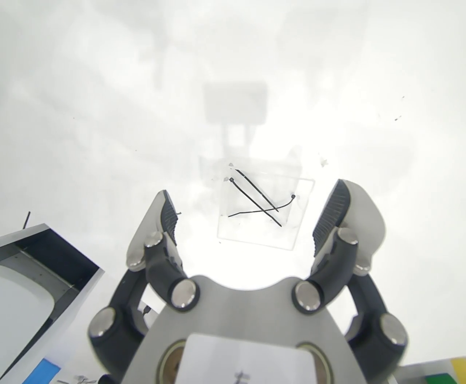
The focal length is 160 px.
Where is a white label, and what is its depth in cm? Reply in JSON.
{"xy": [211, 359], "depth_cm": 4.4}
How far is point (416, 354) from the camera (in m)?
0.303
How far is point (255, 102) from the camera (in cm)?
17.2
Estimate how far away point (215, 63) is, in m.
0.162
